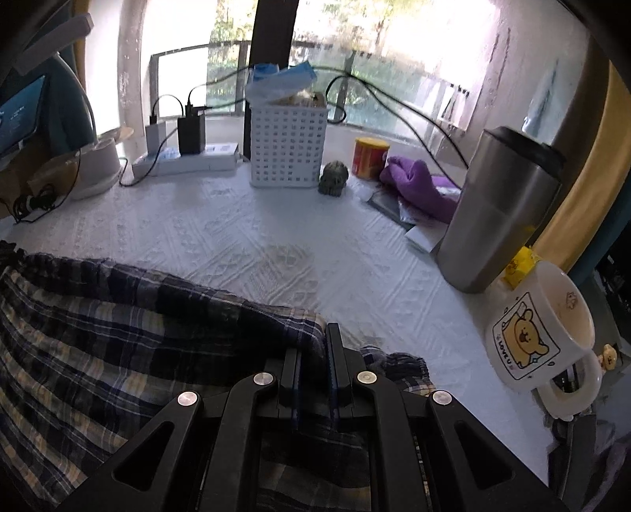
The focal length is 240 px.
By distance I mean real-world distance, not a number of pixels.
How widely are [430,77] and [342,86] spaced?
0.72 m

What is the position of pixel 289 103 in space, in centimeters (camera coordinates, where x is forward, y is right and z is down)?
(23.3, -2.8, -19.4)

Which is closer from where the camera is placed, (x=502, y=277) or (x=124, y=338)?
(x=124, y=338)

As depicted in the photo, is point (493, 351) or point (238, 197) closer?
point (493, 351)

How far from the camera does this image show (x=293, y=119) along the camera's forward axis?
0.25 meters

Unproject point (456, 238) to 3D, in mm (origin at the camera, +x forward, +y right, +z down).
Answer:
(204, 138, -30)

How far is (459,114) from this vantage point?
1369mm

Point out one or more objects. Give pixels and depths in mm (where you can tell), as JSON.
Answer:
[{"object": "white mug", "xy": [540, 335]}, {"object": "steel tumbler", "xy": [501, 209], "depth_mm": 152}]

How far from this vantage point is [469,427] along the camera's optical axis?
0.05 metres

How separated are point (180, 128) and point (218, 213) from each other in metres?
0.18

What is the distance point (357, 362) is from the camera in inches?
3.45

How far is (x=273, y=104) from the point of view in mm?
234

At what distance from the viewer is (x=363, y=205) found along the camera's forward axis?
30.3 cm

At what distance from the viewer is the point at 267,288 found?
0.20 metres

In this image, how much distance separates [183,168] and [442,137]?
6.396 feet

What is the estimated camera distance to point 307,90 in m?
0.23

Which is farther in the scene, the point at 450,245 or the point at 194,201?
the point at 194,201

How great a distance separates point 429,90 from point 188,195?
2.01 m
